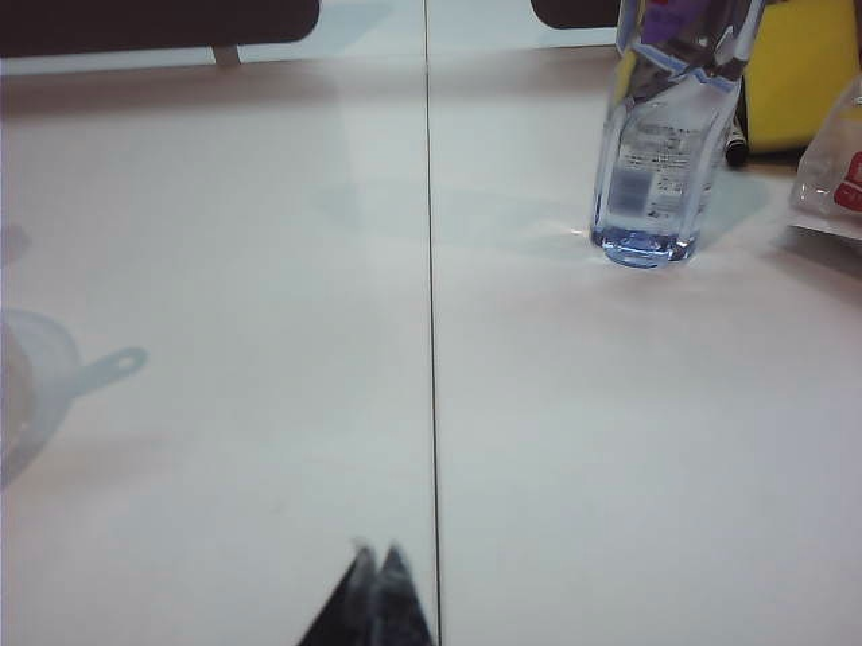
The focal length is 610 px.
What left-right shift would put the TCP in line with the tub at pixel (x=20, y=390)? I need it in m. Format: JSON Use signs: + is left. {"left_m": 0.189}
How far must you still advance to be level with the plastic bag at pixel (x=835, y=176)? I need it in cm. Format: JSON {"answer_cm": 27.0}
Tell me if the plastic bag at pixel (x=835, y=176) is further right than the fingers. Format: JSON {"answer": true}
